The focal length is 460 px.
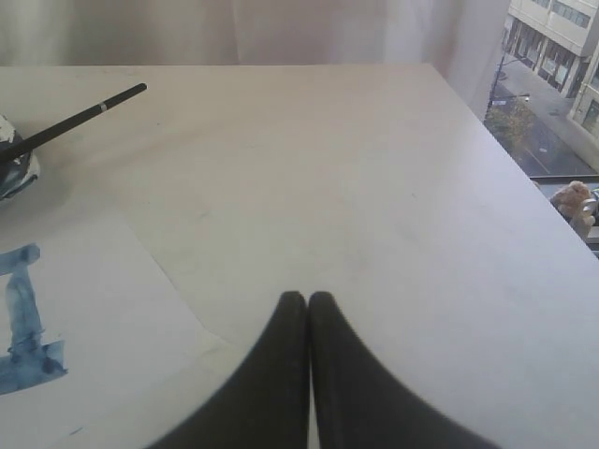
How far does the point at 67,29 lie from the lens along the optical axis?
729 mm

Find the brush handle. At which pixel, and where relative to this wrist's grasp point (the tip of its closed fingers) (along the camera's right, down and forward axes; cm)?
(80, 116), offset (-22.0, -12.3, 34.5)

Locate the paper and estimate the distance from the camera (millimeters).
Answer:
(94,299), 321 millimeters

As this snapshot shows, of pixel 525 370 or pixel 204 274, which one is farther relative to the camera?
pixel 204 274

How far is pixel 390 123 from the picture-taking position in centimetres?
55.6

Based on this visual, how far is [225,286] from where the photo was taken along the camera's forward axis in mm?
333

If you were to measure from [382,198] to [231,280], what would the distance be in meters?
0.166

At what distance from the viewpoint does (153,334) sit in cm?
29.8

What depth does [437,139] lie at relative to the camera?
52.3 cm

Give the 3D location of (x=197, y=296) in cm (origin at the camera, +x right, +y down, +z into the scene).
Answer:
(-7.1, 6.5, 32.4)

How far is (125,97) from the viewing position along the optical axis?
50.5cm

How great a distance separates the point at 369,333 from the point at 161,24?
0.630 metres

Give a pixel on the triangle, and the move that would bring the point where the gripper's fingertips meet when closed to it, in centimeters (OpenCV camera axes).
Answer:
[23, 327], offset (-17.9, 4.6, 18.1)

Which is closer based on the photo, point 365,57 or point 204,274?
point 204,274

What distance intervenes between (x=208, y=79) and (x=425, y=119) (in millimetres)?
304

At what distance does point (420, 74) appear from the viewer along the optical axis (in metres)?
0.691

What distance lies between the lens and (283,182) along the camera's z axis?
0.446 metres

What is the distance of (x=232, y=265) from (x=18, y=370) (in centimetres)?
14.8

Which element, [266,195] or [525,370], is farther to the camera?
[266,195]

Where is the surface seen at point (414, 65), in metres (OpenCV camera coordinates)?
(0.181, -0.217, 0.723)
